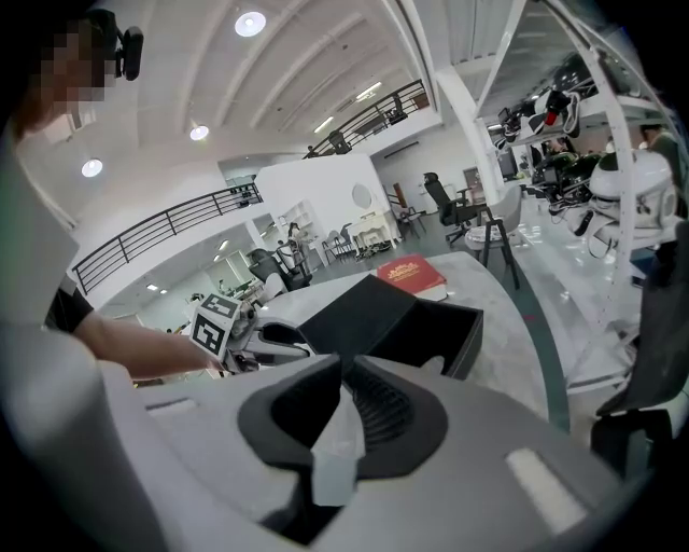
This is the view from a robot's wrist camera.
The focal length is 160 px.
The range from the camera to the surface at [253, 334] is 9.6 in.
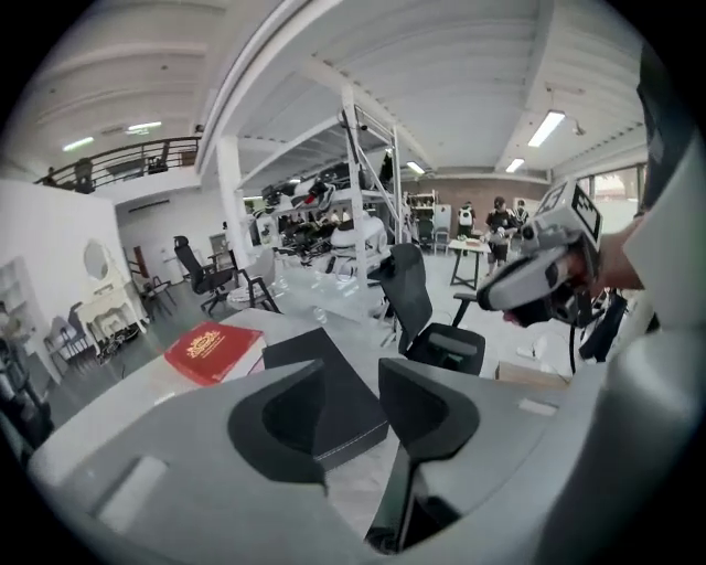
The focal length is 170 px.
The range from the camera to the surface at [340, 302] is 54.5 in.
